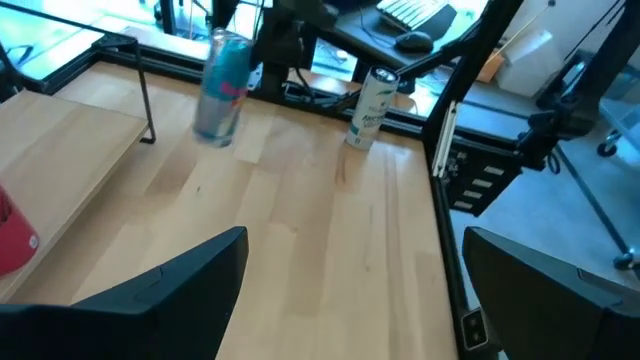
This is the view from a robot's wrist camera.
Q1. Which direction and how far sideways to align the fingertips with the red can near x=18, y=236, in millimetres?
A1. left by 305 millimetres

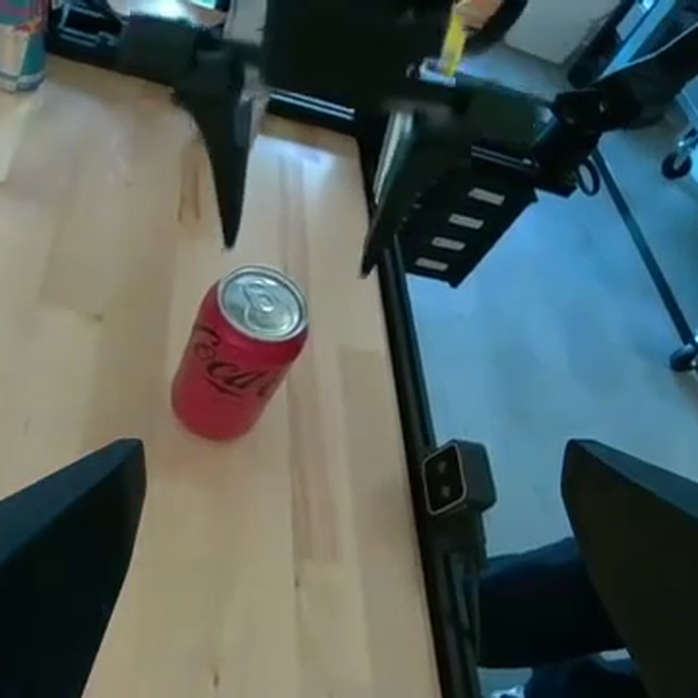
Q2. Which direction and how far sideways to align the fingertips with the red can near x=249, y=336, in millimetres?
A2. left by 34 millimetres

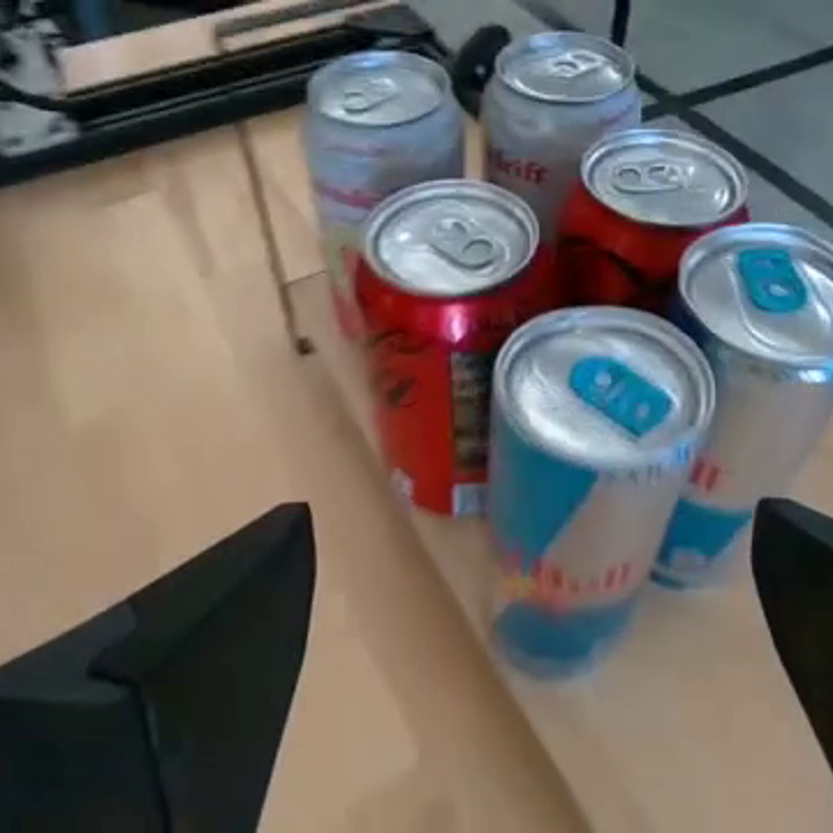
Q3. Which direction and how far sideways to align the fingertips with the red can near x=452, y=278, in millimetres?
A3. left by 12 millimetres

